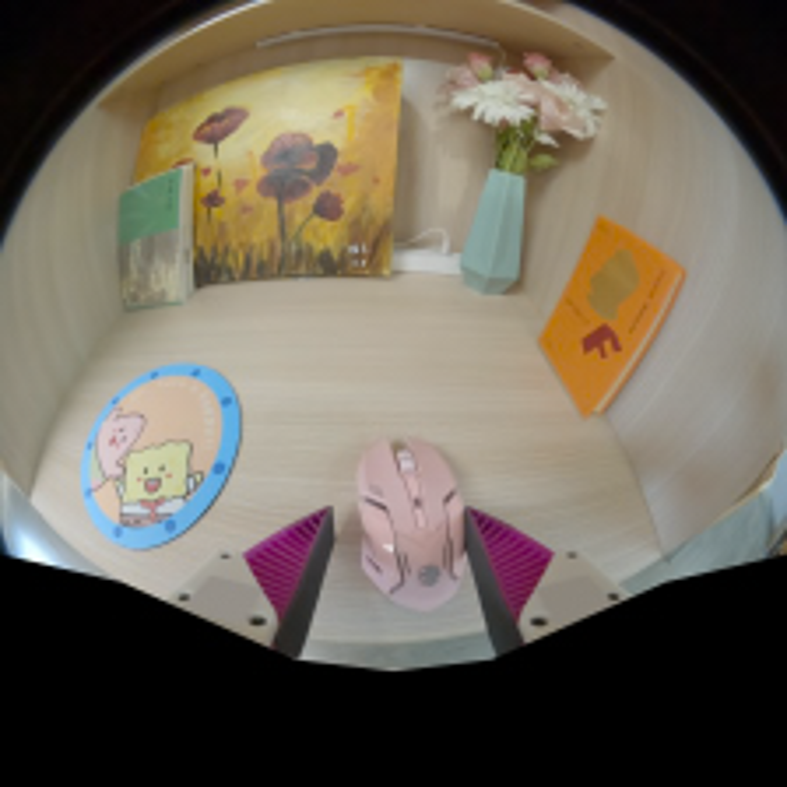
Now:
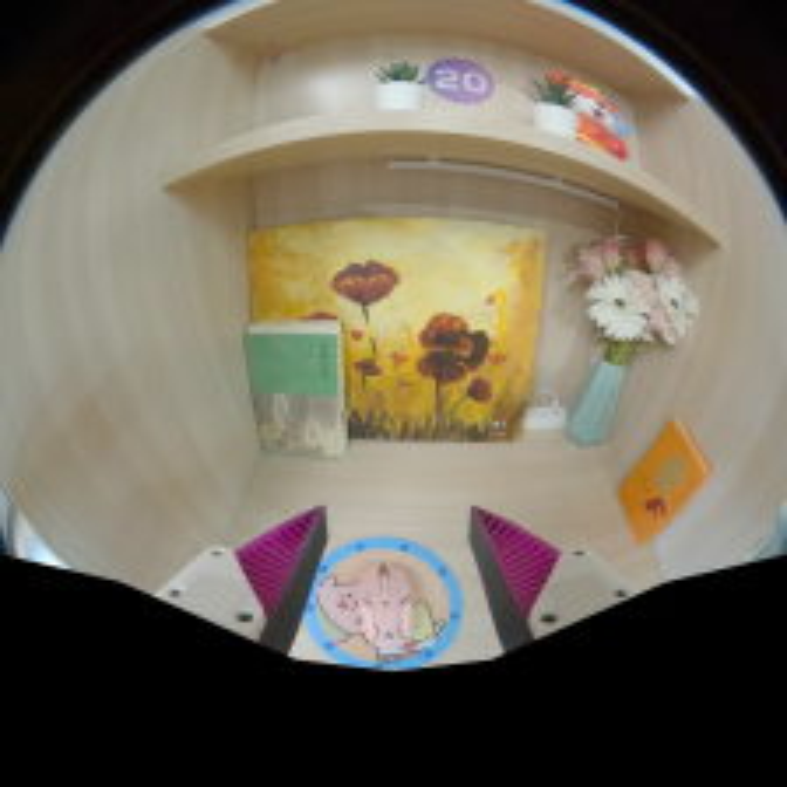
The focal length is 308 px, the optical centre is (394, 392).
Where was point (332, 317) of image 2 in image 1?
[187, 161]
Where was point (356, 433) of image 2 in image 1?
[202, 277]
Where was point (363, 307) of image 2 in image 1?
[214, 145]
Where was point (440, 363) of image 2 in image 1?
[282, 180]
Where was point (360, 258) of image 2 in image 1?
[219, 108]
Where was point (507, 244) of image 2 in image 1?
[360, 69]
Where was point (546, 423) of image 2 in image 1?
[435, 266]
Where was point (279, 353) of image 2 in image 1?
[139, 200]
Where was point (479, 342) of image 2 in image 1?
[325, 154]
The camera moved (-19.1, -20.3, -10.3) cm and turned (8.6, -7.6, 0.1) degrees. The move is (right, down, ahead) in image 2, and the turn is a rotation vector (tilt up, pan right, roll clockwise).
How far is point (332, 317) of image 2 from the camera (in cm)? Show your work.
In image 1: (187, 161)
Lens distortion: too large to triangulate
Depth by eye ≈ 49.2 cm
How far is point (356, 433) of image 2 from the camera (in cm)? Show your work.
In image 1: (202, 277)
Lens distortion: too large to triangulate
Depth by eye ≈ 58.3 cm
